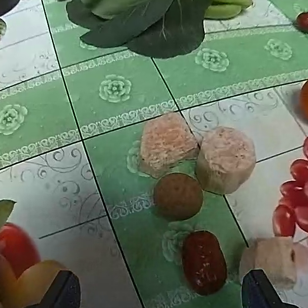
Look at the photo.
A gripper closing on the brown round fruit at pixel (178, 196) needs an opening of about 0.9 in.
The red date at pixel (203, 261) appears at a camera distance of 5.2 in.
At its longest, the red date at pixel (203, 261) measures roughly 1.1 in.
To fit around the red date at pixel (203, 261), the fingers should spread 0.7 in.
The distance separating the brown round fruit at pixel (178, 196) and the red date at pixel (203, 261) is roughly 1.2 in.
